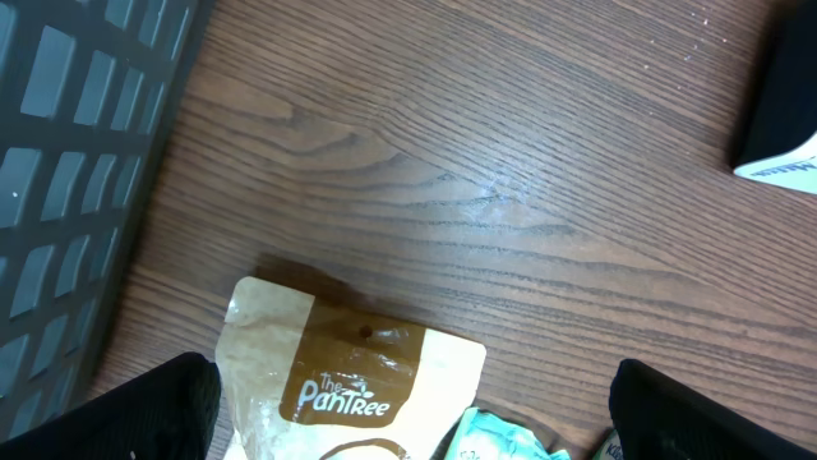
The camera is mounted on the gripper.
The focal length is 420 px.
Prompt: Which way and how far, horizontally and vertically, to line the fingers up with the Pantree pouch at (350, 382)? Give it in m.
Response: 0.032 to the left, then 0.103 down

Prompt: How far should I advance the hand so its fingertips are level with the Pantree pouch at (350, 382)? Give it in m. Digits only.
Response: 0.097

